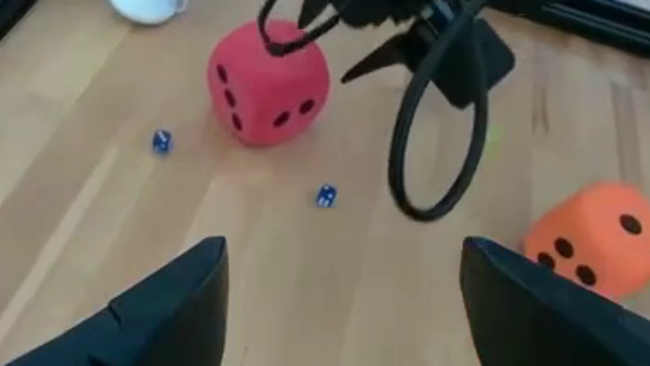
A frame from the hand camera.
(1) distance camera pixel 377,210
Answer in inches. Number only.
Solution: 20
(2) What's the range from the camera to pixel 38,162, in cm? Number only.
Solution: 45
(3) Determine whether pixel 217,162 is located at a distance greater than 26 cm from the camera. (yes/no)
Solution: yes
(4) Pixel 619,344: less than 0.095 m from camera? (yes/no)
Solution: yes
